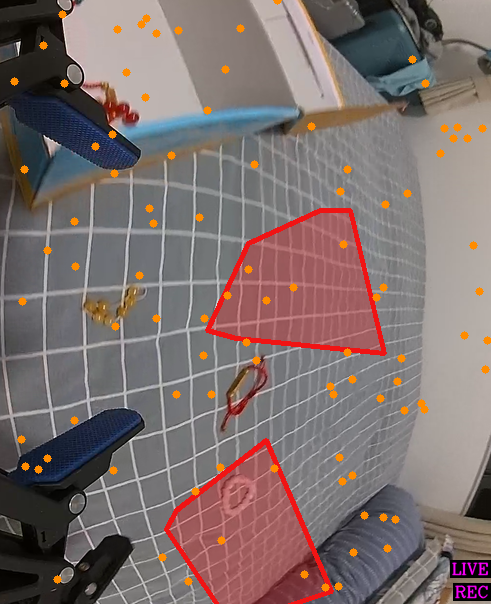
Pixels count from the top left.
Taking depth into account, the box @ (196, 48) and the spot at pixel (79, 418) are forty centimetres apart.
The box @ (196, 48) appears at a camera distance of twenty-five centimetres.
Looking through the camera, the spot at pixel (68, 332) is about twenty-one centimetres away.
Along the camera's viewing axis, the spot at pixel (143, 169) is twenty-five centimetres out.
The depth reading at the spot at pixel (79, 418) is twenty-two centimetres.
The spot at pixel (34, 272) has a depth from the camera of nineteen centimetres.
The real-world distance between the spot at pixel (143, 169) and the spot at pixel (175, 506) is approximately thirty-seven centimetres.
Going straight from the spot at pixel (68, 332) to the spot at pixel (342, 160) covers sixty-three centimetres.
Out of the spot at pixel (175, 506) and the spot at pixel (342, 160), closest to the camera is the spot at pixel (175, 506).
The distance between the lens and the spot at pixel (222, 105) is twenty-eight centimetres.
